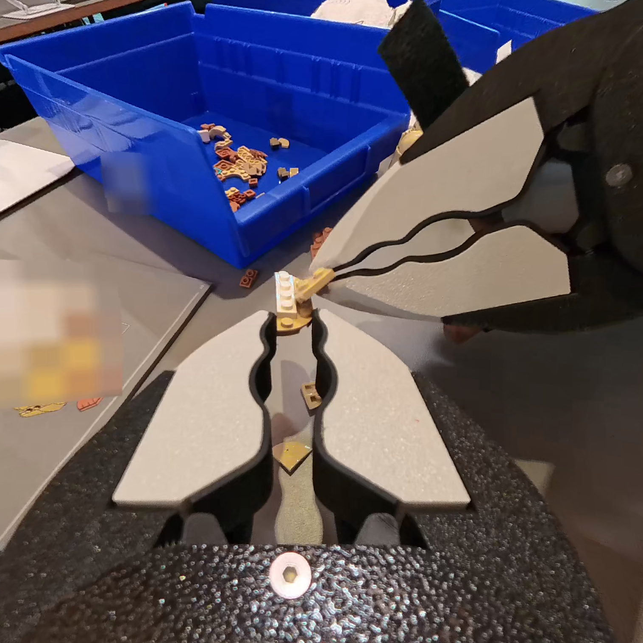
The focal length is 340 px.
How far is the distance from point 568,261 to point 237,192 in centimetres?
27.3

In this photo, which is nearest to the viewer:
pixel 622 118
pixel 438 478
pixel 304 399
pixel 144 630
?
pixel 144 630

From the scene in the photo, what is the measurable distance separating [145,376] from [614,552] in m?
0.242

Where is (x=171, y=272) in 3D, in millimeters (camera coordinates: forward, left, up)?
(253, 115, 36)

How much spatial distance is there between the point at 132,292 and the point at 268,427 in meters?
0.211

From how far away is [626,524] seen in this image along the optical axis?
0.155 metres

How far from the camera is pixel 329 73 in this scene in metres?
0.333

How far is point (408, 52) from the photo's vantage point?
6.12 inches

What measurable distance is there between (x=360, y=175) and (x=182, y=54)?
28.8 centimetres

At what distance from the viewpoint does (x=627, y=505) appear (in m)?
0.160

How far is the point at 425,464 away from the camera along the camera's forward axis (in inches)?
2.74

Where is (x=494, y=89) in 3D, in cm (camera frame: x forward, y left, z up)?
(11.7, -5.3, 7.2)

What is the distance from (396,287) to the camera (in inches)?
5.42

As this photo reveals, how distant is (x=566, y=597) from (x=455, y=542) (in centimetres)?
1.5

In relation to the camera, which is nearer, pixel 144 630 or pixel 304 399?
pixel 144 630

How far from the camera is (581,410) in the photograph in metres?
0.191

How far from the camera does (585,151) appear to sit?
115mm

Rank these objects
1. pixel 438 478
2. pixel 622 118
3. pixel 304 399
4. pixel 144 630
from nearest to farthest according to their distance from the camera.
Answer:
1. pixel 144 630
2. pixel 438 478
3. pixel 622 118
4. pixel 304 399

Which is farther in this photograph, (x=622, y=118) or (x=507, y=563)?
(x=622, y=118)

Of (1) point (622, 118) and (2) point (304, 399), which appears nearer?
(1) point (622, 118)

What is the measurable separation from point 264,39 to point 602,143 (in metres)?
0.364

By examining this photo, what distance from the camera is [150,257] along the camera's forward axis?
0.880 feet

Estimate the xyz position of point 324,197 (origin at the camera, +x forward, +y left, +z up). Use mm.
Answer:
(267, 0, 92)
